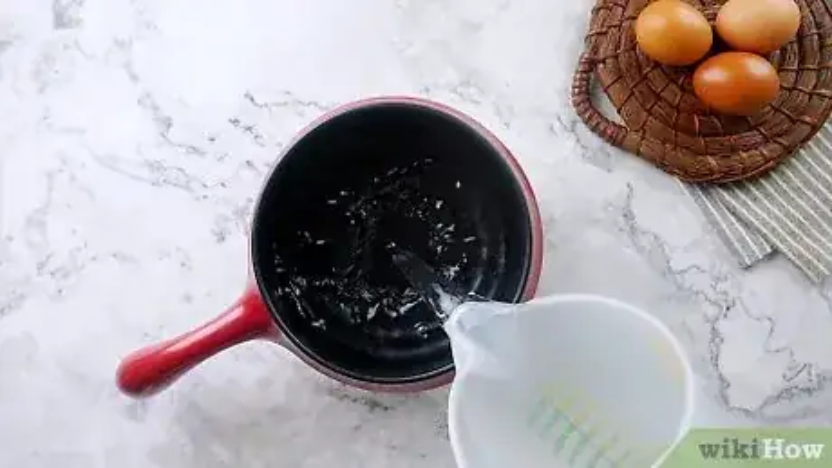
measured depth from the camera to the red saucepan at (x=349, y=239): 136 cm
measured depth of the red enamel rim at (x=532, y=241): 129 cm
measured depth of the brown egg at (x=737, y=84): 133 cm
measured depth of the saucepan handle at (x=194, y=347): 126 cm
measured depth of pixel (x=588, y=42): 138 cm
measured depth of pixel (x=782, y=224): 136 cm
